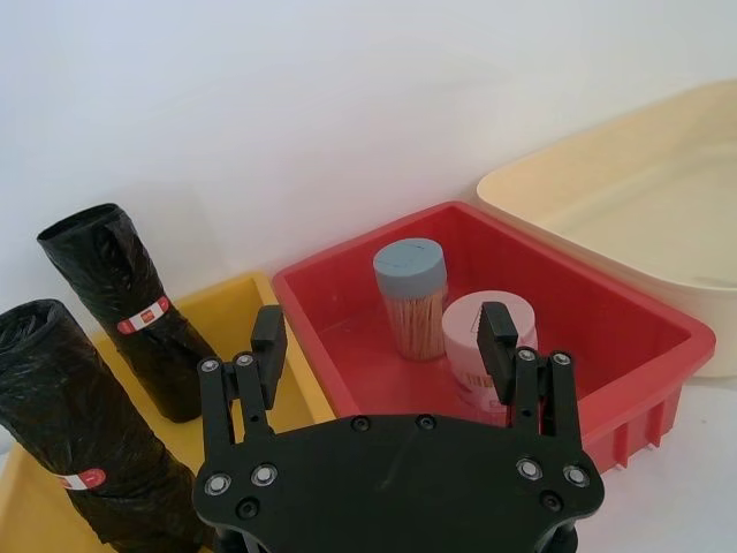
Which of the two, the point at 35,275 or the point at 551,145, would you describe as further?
the point at 551,145

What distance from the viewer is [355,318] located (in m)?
0.425

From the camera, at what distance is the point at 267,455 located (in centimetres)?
11.0

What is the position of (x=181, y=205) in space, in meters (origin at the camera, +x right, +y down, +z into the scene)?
(-0.142, -0.055, 0.346)

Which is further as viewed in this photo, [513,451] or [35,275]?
[35,275]

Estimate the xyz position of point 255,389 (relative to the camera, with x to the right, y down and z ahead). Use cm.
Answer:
(-3.6, 3.6, 14.5)

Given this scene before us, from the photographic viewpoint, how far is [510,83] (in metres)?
0.426

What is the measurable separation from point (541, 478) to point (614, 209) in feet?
1.647

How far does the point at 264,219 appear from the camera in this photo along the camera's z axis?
38.3 centimetres

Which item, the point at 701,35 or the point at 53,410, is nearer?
the point at 53,410

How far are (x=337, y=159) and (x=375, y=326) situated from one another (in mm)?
150

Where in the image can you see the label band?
(144, 315)

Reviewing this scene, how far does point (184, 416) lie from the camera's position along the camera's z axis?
367 mm

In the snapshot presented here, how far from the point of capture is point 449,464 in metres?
0.106

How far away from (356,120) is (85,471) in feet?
0.991

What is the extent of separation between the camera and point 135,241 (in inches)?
12.10

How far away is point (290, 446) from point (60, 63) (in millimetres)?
300

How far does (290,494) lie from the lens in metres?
0.101
